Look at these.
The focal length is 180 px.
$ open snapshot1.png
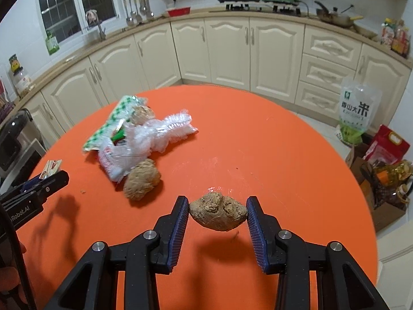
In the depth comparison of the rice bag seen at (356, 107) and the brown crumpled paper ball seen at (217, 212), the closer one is the brown crumpled paper ball.
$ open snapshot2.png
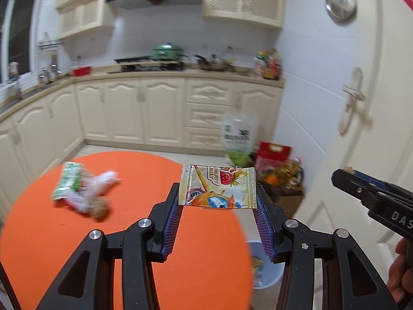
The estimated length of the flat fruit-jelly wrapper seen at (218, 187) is 47 millimetres.
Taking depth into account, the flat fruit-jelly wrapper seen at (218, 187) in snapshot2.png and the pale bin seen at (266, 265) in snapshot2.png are 965 millimetres apart.
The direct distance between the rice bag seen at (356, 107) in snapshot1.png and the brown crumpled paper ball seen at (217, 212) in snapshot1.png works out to 1337 millimetres.
